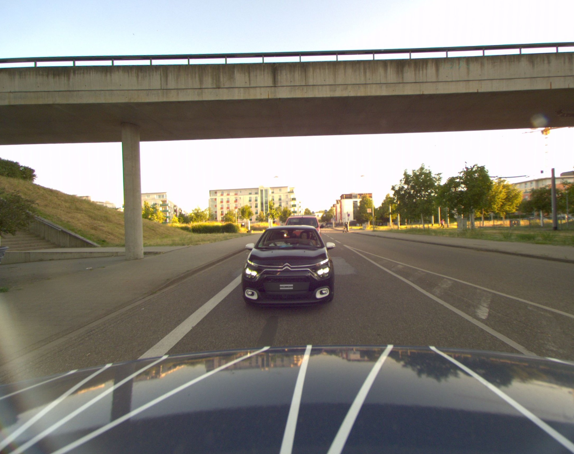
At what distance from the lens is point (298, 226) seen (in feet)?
42.9

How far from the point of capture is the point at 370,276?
695 cm

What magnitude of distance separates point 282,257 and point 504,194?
53539 mm

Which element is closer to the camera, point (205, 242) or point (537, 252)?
point (537, 252)

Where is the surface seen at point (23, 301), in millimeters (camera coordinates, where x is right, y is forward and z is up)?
(-5550, 5710, -1593)

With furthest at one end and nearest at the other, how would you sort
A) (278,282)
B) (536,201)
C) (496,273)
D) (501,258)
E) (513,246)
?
(536,201), (513,246), (501,258), (496,273), (278,282)

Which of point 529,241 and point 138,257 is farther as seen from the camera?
point 529,241

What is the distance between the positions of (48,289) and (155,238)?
17.6 m

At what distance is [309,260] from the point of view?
447cm

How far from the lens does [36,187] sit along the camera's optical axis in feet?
71.4

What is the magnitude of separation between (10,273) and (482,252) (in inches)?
776

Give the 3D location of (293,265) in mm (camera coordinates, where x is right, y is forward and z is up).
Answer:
(154, 4232, -681)

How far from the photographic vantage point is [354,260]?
9.97m

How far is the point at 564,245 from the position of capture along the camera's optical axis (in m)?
10.6

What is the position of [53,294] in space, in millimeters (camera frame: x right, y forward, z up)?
(-5427, 6228, -1568)

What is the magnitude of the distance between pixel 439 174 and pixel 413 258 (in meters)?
21.2

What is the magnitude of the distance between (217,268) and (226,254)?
2.87 metres

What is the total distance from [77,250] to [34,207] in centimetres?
571

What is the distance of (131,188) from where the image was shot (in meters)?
10.3

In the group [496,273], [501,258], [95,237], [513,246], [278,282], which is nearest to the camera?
[278,282]

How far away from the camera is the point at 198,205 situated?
73.6 meters

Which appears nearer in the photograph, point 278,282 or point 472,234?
point 278,282

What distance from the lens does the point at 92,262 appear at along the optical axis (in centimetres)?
1126
